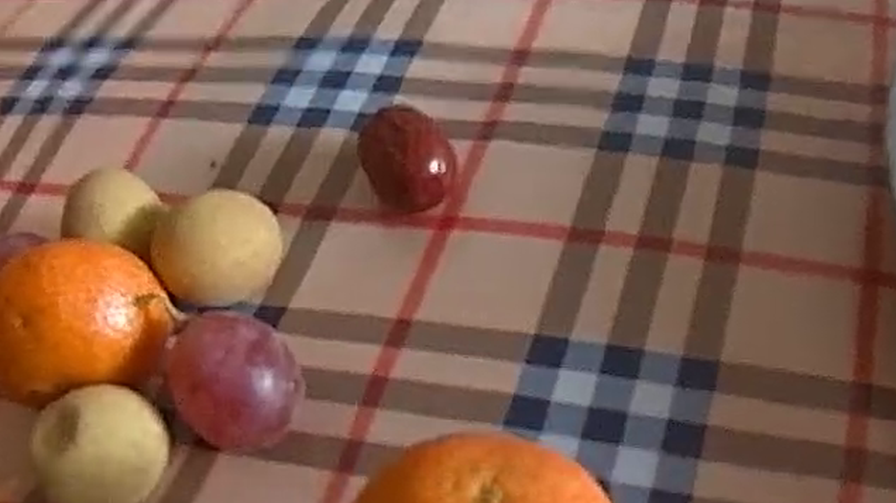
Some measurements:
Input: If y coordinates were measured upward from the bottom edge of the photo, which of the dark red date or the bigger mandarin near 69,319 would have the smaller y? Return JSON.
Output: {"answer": "the bigger mandarin"}
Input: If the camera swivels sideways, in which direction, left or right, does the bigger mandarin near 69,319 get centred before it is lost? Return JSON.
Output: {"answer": "left"}
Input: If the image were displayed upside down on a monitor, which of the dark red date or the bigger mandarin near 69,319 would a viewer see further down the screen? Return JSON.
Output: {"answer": "the dark red date"}
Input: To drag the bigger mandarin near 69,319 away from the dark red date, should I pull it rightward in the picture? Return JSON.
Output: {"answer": "no"}
